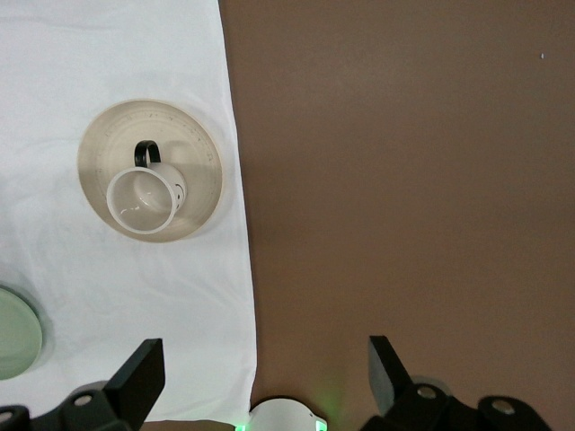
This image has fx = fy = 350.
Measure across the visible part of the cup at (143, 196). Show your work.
Physical span ≈ 11.1 cm
Edge pixels: (122, 226), (167, 164)
Span in pixels = sqrt((167 - 122)^2 + (226 - 164)^2) = 77 px
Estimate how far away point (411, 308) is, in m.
0.64
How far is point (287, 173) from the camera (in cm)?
56.4
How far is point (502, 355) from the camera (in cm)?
66.8
